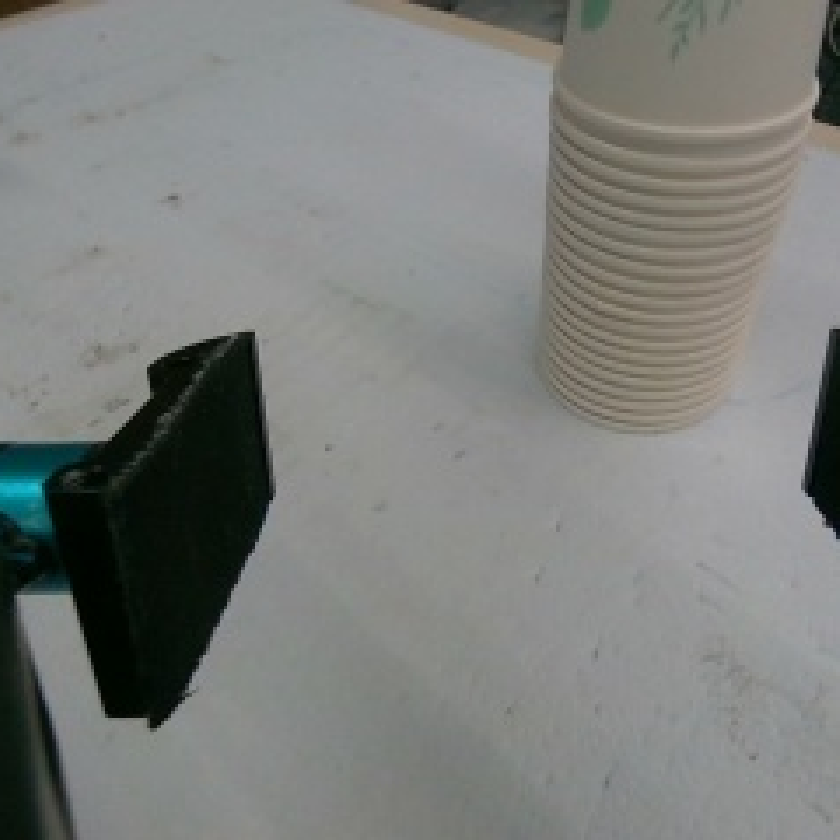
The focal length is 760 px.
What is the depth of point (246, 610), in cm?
21.6
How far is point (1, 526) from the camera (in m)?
0.078
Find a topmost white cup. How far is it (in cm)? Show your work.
Pixel: (673, 61)
Edges: (561, 64), (813, 64)
Apparent span = 813 - 561 = 252 px
Real span ≈ 6.3 cm
Distance = focal length · real span / apparent span = 760 · 6.3 / 252 = 19.0 cm
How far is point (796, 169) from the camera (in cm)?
20.8
